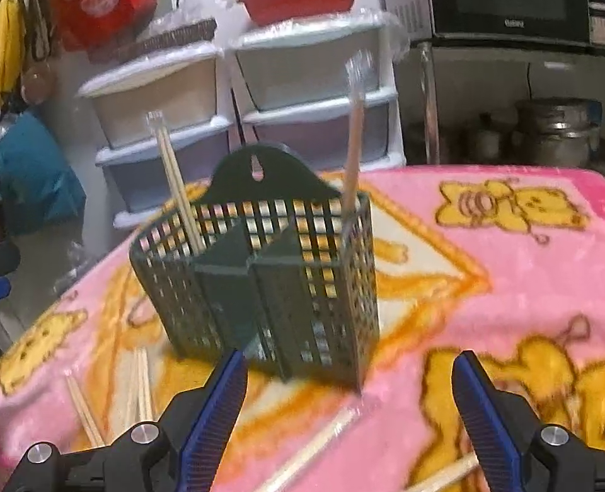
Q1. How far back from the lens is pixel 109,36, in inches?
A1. 32.4in

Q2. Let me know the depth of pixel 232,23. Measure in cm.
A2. 94.5cm

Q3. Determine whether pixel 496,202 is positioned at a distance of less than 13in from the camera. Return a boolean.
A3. false

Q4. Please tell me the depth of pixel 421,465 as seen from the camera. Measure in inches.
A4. 7.7in

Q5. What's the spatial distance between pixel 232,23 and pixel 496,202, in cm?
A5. 86.3cm

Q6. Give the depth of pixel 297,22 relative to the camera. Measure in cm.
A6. 68.8cm

